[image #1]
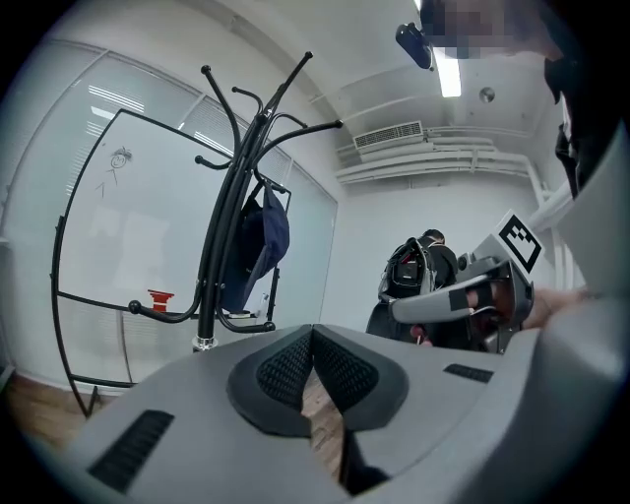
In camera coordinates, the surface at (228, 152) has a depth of 1.0 metres.
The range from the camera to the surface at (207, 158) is 0.6 metres.
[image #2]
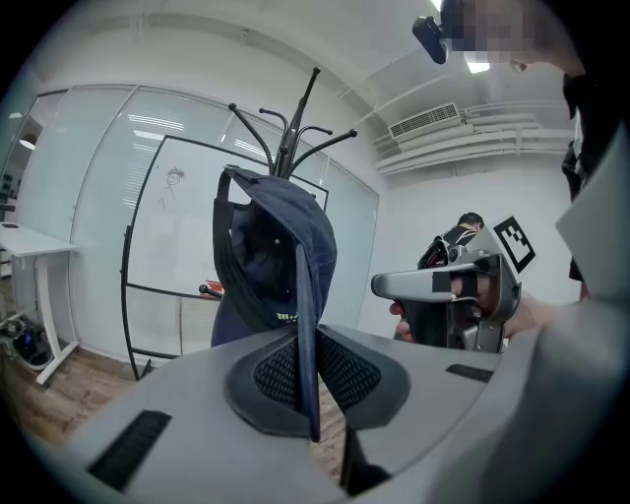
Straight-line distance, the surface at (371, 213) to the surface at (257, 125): 1.8 metres.
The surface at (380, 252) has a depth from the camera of 2.1 metres.
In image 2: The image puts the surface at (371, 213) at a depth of 2.1 metres.
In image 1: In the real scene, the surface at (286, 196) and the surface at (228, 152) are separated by 0.7 metres, point to point.
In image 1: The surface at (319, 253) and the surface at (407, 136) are 1.9 metres apart.
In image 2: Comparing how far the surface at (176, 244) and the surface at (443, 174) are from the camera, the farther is the surface at (443, 174).
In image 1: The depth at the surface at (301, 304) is 1.7 metres.
